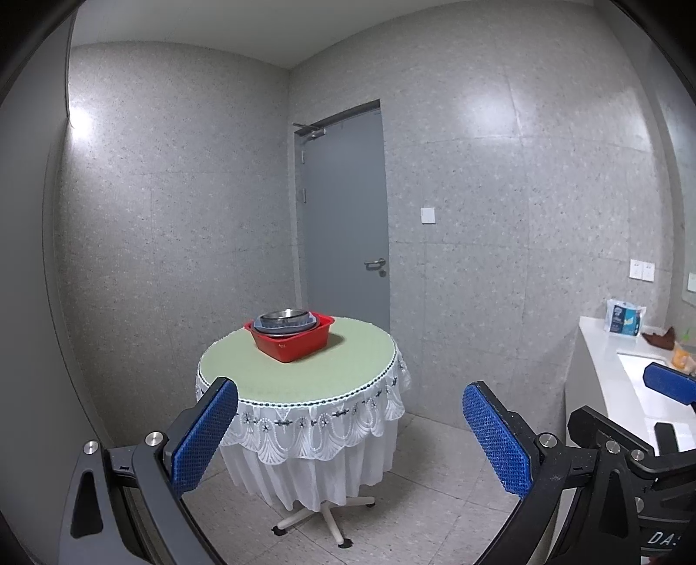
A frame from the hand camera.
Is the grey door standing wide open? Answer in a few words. No, it's closed.
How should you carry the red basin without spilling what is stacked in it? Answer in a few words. Keep it level and move slowly.
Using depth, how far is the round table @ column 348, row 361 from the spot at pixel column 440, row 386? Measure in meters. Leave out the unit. 1.14
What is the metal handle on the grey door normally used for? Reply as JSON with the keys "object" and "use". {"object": "door handle", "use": "opening and closing the door"}
